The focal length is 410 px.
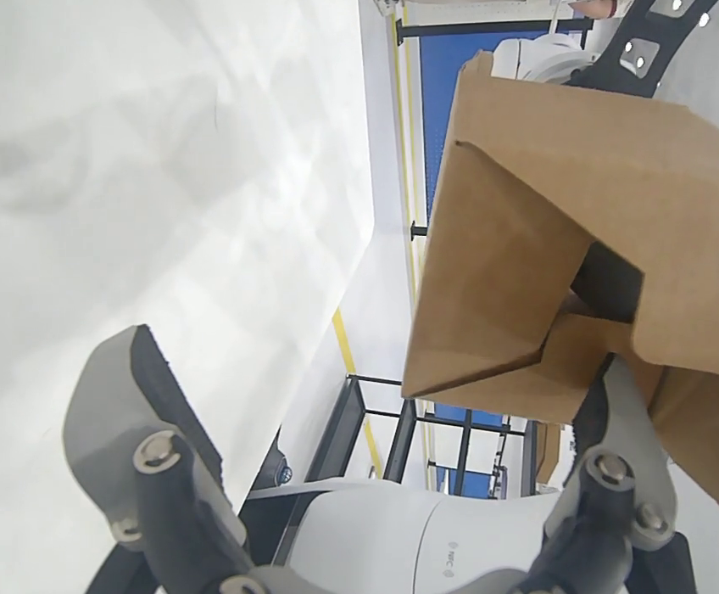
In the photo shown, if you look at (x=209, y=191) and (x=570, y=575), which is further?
(x=209, y=191)

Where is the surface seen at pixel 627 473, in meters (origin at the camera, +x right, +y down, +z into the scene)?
(0.055, 0.036, 0.074)

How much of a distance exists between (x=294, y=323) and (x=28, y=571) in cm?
31.0

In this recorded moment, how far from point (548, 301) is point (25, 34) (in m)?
0.233

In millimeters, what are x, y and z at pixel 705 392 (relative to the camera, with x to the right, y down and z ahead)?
(92, 25, 97)

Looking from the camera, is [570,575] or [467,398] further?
[467,398]

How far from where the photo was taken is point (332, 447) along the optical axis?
208.9 cm

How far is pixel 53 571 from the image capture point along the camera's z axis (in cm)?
20.2

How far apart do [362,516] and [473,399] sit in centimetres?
45.9

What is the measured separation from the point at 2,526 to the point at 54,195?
0.506 feet

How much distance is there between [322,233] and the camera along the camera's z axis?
1.689ft

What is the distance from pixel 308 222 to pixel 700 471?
42.7 cm

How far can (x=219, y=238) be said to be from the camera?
321mm

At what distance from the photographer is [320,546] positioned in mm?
501

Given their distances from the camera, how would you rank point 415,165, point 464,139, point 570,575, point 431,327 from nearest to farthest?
point 570,575 → point 464,139 → point 431,327 → point 415,165

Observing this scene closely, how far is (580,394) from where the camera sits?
11.8 cm

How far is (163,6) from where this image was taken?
249 millimetres

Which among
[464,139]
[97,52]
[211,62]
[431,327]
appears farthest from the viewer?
[211,62]

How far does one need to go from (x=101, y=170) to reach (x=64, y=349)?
0.093m

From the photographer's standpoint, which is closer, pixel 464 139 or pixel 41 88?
pixel 464 139

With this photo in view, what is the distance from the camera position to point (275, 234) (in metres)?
0.402

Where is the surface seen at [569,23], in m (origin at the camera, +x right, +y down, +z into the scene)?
(1.207, -1.584, 2.326)

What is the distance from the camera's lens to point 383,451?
3090 mm
